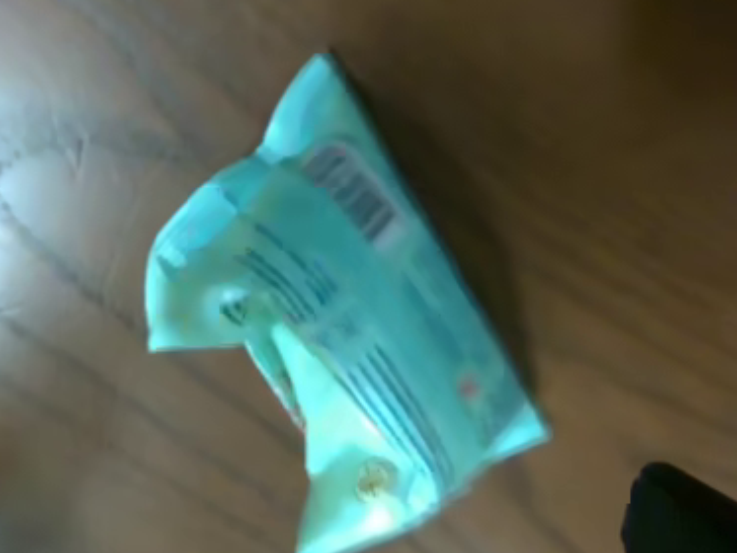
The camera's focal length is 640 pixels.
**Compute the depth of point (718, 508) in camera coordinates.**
8.2 cm, roughly.

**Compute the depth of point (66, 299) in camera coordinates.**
17.3 cm, roughly.

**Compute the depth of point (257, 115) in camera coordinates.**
16.4 cm, roughly.

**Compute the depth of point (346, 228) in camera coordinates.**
14.7 cm, roughly.

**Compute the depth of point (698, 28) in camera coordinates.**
17.5 cm, roughly.

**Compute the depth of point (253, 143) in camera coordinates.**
16.6 cm, roughly.

